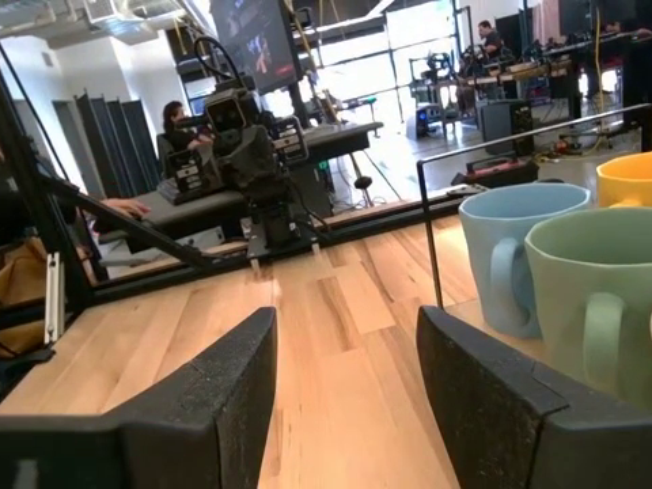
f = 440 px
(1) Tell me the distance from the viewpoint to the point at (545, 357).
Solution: approx. 304mm
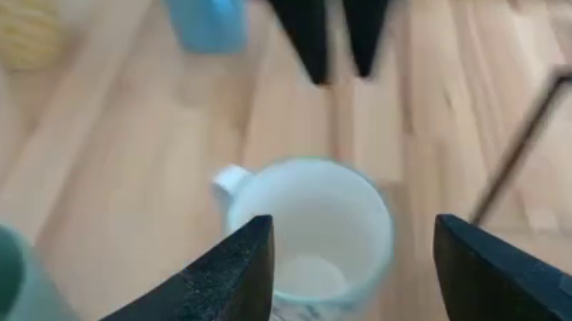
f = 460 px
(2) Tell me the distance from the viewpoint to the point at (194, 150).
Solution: approx. 398mm
